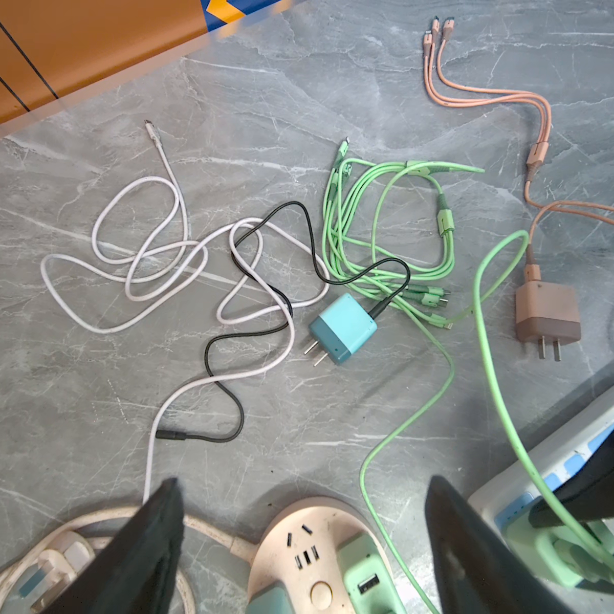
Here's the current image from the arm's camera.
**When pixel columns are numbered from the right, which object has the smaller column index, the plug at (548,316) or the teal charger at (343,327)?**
the plug

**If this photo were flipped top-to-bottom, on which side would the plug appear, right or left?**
right

